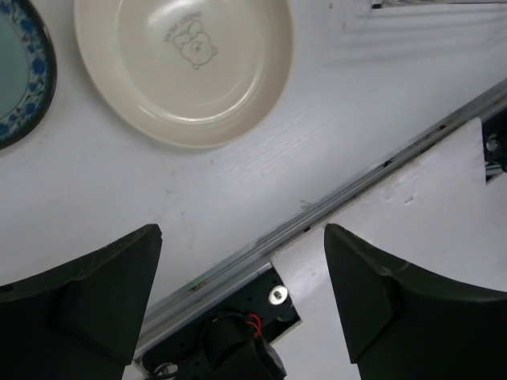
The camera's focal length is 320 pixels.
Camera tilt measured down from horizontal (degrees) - 62°
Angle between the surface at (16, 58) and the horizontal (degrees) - 5°
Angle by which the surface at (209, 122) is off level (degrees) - 23°
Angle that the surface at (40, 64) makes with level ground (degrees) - 32°
